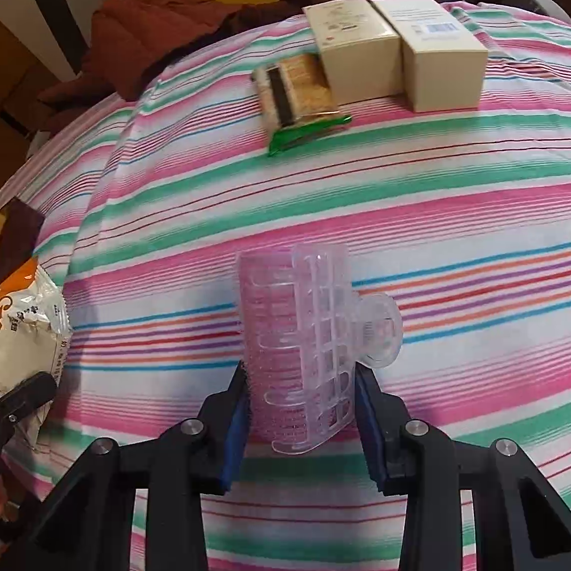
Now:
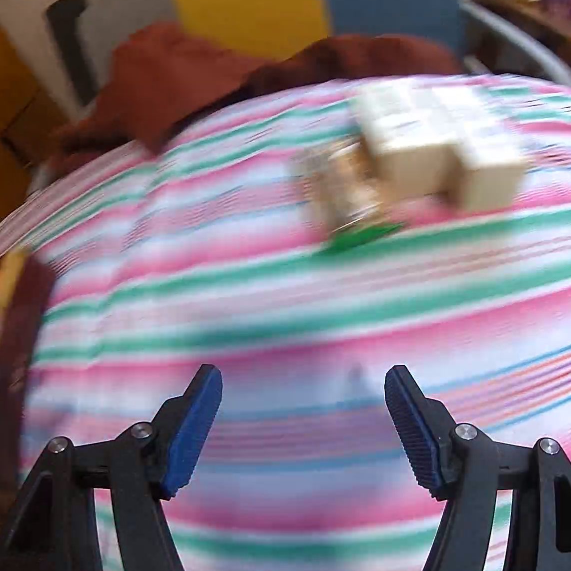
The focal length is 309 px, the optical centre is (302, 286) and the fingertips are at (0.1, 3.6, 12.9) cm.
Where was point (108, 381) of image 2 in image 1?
[75, 297]
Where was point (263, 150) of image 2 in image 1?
[225, 76]
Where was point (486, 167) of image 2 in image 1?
[436, 52]
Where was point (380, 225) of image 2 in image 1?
[321, 123]
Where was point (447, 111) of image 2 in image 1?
[401, 13]
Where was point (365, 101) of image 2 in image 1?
[317, 13]
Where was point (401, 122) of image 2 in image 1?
[351, 24]
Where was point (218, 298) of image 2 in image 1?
[167, 206]
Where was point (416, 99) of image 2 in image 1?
[371, 8]
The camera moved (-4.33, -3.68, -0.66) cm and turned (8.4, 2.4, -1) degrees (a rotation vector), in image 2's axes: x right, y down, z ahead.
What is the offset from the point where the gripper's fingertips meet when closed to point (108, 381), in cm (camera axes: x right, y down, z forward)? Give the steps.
Match in image 1: (75, 297)
Lens distortion: too large to triangulate
Depth ≈ 19.2 cm
Right of the camera ≈ -14.6 cm
Down from the camera ≈ 7.2 cm
Offset = (right, down, depth) − fingertips = (-14.6, 7.2, 19.2) − (0.1, 3.6, 12.9) = (-14.7, 3.6, 6.3) cm
Would the fingertips close on that exact spot? no
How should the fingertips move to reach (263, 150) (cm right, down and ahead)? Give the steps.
Match in image 1: (225, 76)
Lens distortion: too large to triangulate
Depth ≈ 26.6 cm
Right of the camera ≈ -3.6 cm
Down from the camera ≈ -12.6 cm
Offset = (right, down, depth) − fingertips = (-3.6, -12.6, 26.6) − (0.1, 3.6, 12.9) = (-3.7, -16.2, 13.7) cm
Would the fingertips close on that exact spot? no
